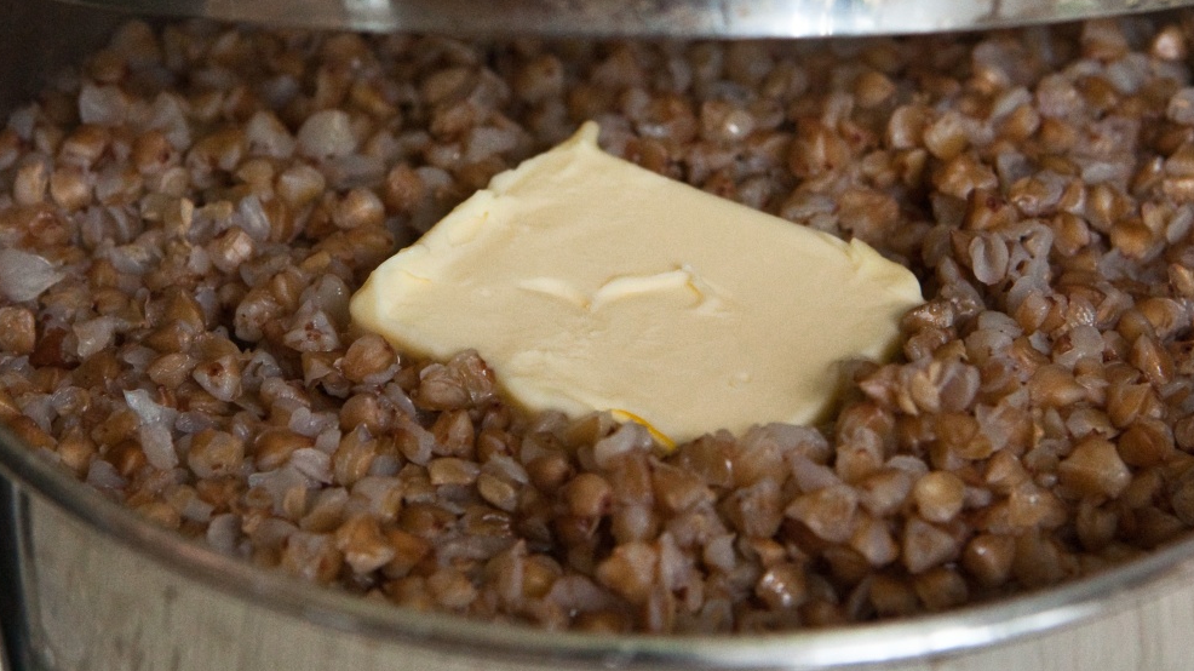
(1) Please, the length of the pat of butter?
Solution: 5.6 cm
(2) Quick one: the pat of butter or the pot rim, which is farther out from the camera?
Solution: the pat of butter
